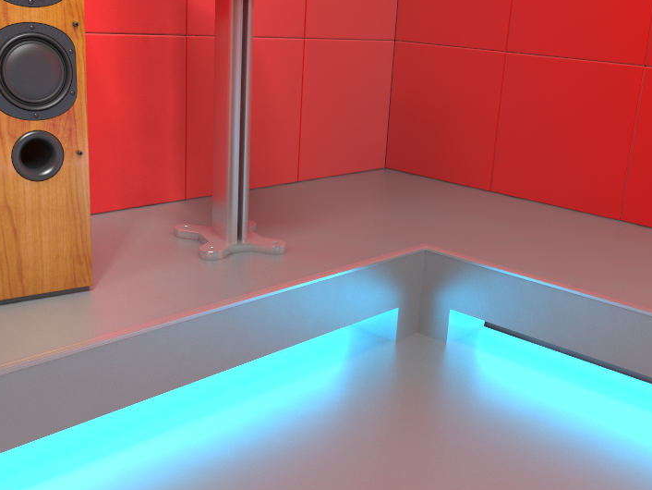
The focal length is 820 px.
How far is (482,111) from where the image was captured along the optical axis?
9.69ft

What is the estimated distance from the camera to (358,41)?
3.02 meters

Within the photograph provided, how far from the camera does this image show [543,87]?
9.10ft

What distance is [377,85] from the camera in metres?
3.15

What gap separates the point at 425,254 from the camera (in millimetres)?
2237

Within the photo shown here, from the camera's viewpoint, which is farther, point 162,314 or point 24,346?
point 162,314

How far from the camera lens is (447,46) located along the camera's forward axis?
301 centimetres

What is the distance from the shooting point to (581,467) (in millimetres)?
1649

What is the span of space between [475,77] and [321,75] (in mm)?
555

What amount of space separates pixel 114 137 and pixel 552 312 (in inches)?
51.3

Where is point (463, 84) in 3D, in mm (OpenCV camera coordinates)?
(503, -587, 2992)

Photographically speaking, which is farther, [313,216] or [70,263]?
[313,216]

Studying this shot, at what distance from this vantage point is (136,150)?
242cm

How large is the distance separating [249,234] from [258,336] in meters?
0.43

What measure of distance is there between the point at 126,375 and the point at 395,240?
949 millimetres

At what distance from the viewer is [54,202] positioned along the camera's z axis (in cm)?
167

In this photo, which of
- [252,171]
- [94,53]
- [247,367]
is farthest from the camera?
[252,171]

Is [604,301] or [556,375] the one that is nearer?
[604,301]

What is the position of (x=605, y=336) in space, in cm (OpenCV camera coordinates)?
(66, 22, 191)

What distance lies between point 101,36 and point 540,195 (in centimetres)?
154

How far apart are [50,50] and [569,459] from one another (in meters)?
1.32

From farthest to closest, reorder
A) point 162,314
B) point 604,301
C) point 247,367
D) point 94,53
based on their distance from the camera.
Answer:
point 94,53 → point 247,367 → point 604,301 → point 162,314

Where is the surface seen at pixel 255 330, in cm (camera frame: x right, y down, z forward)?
(-16, 19, 181)
